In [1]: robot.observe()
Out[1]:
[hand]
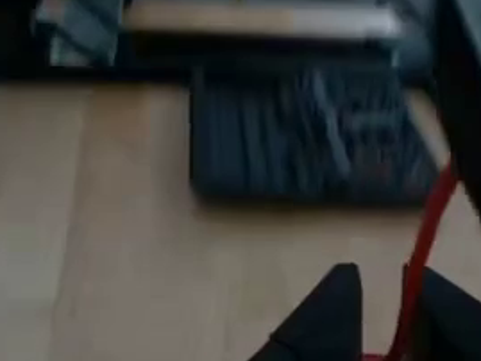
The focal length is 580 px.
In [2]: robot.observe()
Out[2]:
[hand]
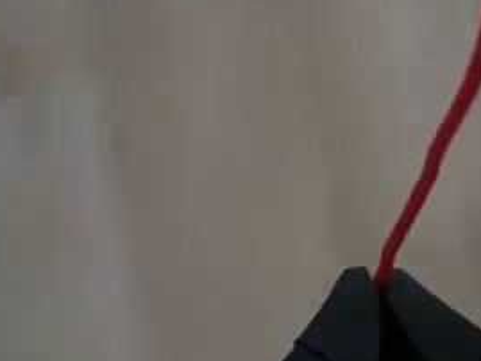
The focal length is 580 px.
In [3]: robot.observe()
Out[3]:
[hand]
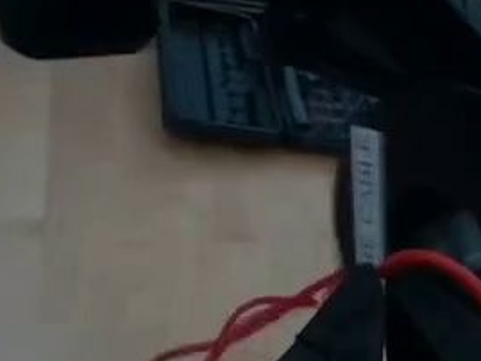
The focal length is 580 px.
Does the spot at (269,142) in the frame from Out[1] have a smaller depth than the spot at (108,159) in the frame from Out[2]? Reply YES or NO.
NO.
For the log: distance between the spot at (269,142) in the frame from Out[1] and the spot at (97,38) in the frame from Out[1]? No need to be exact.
Around 18 centimetres.
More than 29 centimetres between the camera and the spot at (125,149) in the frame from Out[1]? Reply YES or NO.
YES.
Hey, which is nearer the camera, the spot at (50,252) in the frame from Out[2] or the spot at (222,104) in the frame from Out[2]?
The spot at (222,104) in the frame from Out[2].
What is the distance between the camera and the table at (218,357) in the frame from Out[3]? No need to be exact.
Around 32 centimetres.
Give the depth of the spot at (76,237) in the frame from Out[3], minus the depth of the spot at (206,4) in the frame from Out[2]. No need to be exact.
15 centimetres.
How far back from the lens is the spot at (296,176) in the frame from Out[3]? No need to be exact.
Around 44 centimetres.
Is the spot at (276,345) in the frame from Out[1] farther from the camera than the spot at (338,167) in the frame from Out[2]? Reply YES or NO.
NO.
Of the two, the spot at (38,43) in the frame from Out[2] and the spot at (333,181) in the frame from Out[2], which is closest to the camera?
The spot at (333,181) in the frame from Out[2].
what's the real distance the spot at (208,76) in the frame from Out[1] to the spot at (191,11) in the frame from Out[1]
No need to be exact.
Around 15 centimetres.
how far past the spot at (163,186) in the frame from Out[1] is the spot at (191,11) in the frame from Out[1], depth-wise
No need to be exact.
Around 20 centimetres.
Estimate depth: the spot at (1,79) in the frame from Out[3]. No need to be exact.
Around 44 centimetres.
